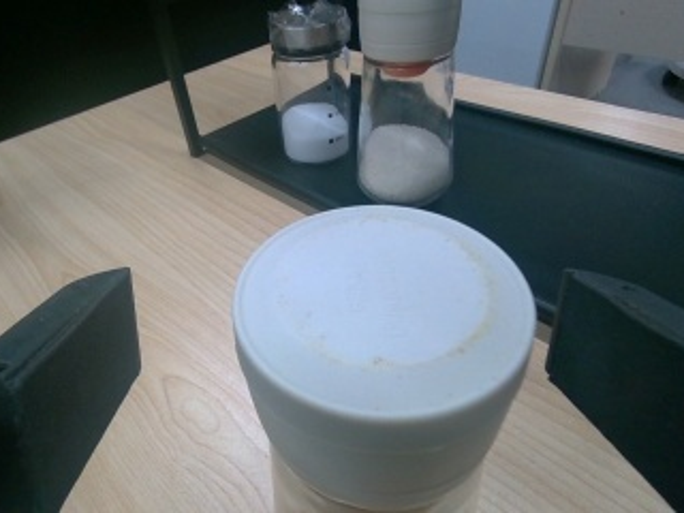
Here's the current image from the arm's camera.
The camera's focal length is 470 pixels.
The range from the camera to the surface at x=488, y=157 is 43.4 cm.
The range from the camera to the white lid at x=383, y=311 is 10.2 cm.
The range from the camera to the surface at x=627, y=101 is 204.0 cm.
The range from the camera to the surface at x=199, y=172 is 45.7 cm.
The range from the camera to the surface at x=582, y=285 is 8.7 cm.
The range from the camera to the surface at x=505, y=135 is 46.3 cm.
